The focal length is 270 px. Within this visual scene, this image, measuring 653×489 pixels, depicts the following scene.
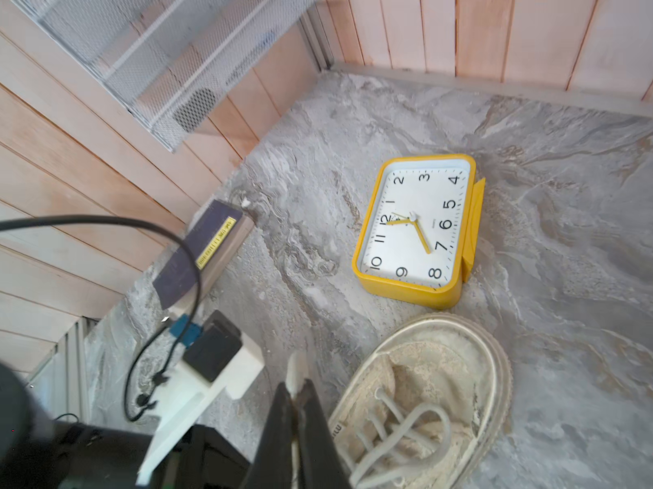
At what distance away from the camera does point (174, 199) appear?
51.7 cm

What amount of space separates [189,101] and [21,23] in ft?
0.700

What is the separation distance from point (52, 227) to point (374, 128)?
55.3 centimetres

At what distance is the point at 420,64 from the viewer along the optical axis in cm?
46.7

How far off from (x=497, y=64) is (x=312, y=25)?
33.8 centimetres

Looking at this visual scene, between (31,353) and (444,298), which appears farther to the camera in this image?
(31,353)

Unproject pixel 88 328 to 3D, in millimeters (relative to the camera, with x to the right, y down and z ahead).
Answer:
(-488, 162, 511)

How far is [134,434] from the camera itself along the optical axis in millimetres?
162

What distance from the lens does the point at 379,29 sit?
47.3 centimetres

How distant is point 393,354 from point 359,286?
0.320 feet

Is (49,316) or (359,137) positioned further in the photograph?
(49,316)

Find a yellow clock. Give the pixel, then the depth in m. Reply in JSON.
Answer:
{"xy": [416, 228], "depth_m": 0.290}

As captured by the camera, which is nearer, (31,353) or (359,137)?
(359,137)

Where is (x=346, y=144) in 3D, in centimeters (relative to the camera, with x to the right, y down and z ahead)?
(2.8, -14.9, 44.0)

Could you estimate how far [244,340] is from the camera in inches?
6.90

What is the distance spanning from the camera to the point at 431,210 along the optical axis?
0.964 ft

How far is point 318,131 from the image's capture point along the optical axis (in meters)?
0.484

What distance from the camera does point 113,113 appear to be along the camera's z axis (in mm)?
395

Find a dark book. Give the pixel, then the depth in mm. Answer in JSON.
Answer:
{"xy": [198, 249], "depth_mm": 447}
